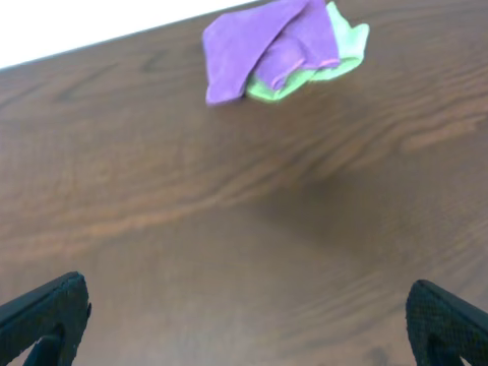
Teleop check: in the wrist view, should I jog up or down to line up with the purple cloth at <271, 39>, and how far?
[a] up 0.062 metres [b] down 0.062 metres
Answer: a
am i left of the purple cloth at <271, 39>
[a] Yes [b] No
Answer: a
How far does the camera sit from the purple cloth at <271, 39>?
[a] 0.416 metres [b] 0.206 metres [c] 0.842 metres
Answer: a
